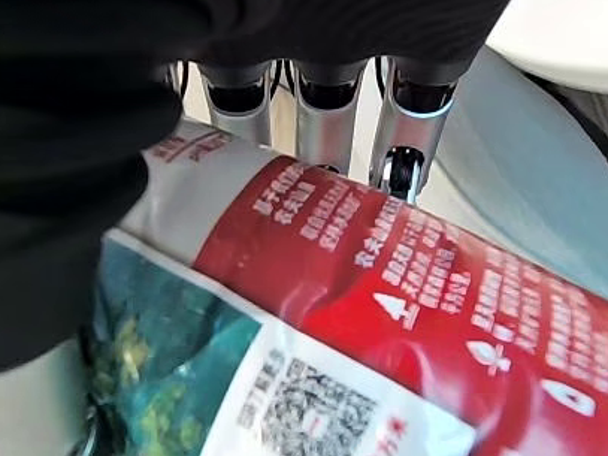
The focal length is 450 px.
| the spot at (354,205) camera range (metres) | 0.087 |
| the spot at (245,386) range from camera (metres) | 0.070 |
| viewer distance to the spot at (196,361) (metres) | 0.072 |
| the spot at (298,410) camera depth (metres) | 0.068 |
